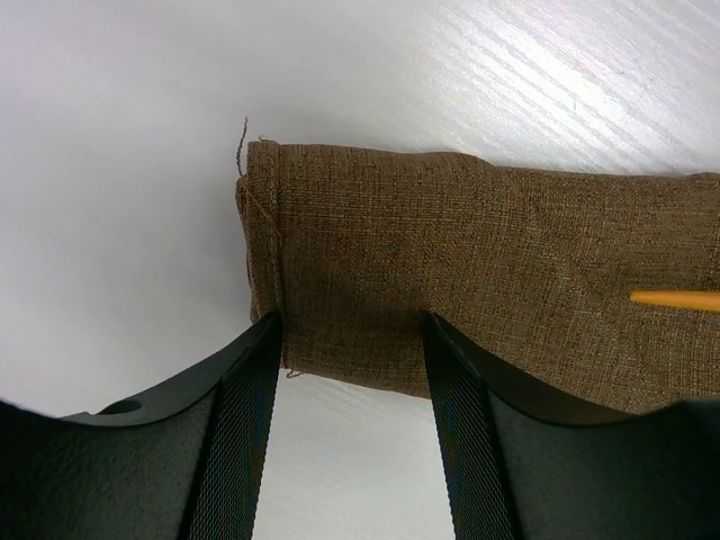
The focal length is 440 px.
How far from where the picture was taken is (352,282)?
0.140m

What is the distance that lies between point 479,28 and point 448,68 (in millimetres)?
15

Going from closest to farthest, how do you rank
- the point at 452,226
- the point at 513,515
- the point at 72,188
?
the point at 513,515 < the point at 452,226 < the point at 72,188

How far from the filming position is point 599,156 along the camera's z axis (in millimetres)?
152

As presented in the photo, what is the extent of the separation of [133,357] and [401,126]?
0.441ft

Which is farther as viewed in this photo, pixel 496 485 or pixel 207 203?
pixel 207 203

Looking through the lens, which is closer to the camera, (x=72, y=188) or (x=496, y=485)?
(x=496, y=485)

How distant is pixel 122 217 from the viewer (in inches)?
6.25

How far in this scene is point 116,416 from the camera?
6.7 centimetres

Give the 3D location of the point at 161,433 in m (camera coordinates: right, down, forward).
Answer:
(-0.028, 0.022, 0.061)

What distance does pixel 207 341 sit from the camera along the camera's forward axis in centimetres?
17.1

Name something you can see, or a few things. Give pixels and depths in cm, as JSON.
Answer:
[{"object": "cloth", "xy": [450, 271], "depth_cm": 14.0}]

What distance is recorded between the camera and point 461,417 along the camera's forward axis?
4.12 inches

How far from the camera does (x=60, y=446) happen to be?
1.77 inches

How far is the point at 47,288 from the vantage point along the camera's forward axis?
0.166 meters

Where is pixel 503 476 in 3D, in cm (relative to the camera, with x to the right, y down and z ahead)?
(2.4, 3.5, 7.5)

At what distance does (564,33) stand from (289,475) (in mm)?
195

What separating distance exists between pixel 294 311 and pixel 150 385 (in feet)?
0.255
